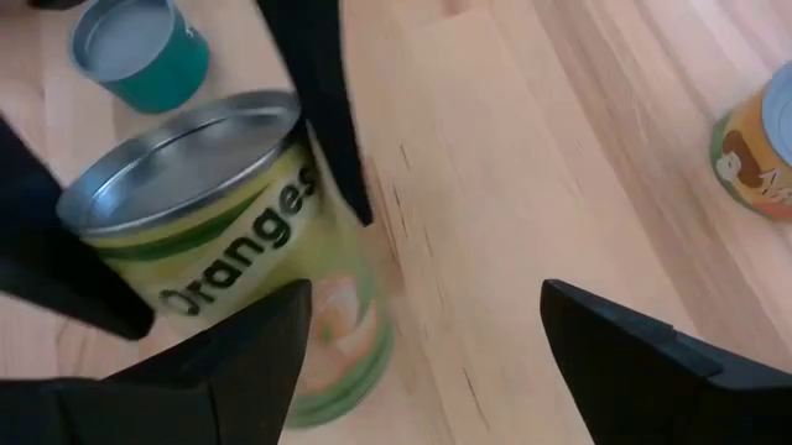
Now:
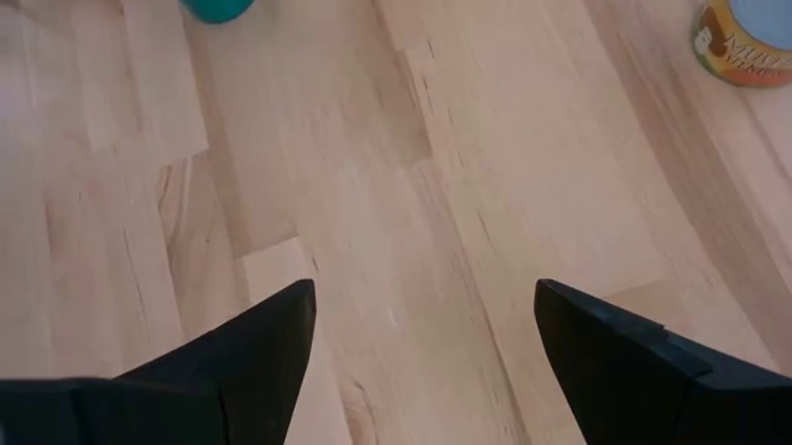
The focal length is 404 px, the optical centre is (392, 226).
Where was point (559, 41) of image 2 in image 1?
[557, 154]
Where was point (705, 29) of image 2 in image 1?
[732, 153]
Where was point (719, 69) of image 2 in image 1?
[750, 200]
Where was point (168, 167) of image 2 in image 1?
hidden
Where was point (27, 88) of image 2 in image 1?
out of view
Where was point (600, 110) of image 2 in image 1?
[611, 242]
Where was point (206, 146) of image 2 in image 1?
hidden
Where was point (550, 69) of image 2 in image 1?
[547, 188]
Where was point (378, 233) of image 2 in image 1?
hidden
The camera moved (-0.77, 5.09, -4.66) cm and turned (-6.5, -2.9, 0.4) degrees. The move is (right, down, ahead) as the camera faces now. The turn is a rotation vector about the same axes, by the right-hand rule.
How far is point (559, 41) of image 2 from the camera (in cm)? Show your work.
Same point in image 1: (557, 154)
Lens distortion: small
With the camera's turn undone = (557, 154) rotated by (6.5, 2.9, -0.4) degrees = (586, 102)
Shift in y = 102 - 41 = 61 px
Pixels from centre = 102 - 226 = -124 px
Depth = (focal length * move down - pixels from centre * move ahead) / shift = (404 * 5.09 - (-124) * (-4.66)) / 61 = (2056.36 - 577.84) / 61 = 1478.52 / 61 = 24.2 cm
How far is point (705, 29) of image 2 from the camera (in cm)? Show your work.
Same point in image 1: (732, 153)
Lens distortion: small
With the camera's turn undone = (732, 153) rotated by (6.5, 2.9, -0.4) degrees = (778, 97)
Shift in x = 778 - 705 = 73 px
Pixels from centre = 778 - 392 = 386 px
Depth = (focal length * move right - pixels from centre * move ahead) / shift = (404 * (-0.77) - 386 * (-4.66)) / 73 = (-311.08 - (-1798.76)) / 73 = 1487.68 / 73 = 20.4 cm
